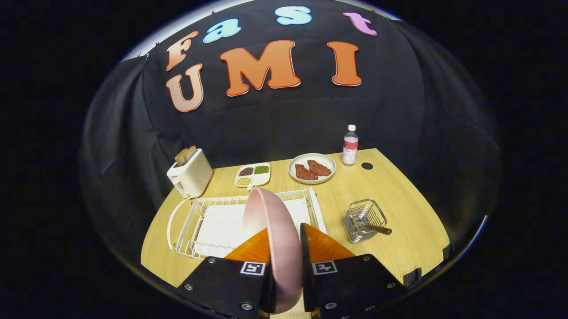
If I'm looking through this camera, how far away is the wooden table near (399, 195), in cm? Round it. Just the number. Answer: 39
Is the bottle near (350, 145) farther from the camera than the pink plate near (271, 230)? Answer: yes
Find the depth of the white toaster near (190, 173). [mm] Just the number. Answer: 467
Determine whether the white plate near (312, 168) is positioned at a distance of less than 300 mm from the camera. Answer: no
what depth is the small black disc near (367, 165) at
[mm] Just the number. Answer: 572
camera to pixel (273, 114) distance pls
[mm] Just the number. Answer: 650
